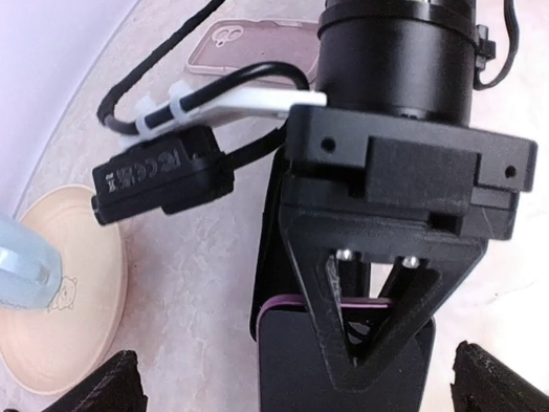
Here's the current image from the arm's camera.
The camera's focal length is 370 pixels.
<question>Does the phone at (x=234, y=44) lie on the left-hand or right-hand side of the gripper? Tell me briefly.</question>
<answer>Left.</answer>
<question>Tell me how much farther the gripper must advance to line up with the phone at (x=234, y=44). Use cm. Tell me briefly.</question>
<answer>Approximately 33.7cm.</answer>
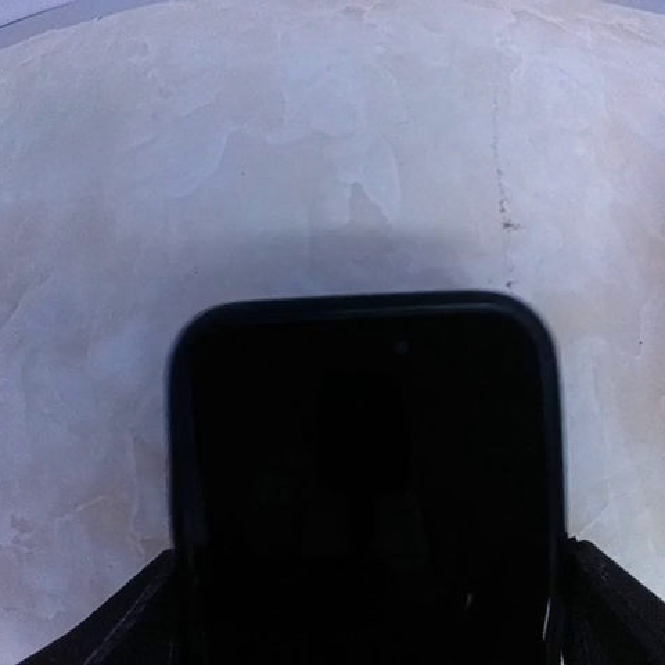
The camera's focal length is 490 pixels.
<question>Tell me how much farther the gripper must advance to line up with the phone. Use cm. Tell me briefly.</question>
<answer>Approximately 1.3cm.</answer>
